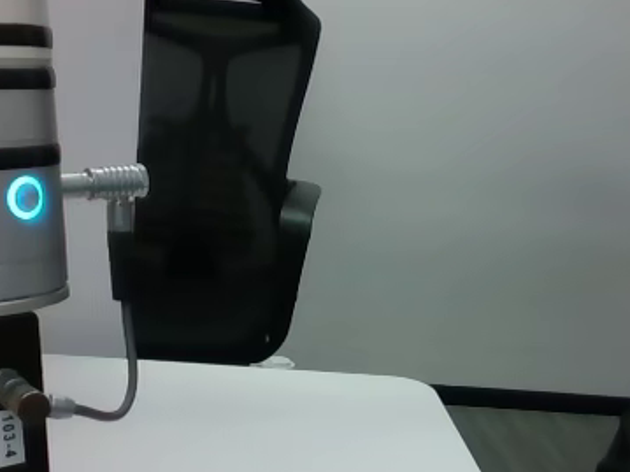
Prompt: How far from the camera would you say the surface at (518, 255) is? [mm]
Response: 2814 mm

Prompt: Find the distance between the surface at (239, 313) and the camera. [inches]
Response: 80.4 in

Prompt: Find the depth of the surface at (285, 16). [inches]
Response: 89.4 in

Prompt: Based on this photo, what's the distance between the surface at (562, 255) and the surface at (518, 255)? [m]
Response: 0.121 m

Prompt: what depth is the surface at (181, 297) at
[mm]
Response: 2111 mm

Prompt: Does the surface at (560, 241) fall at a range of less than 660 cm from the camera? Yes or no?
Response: yes

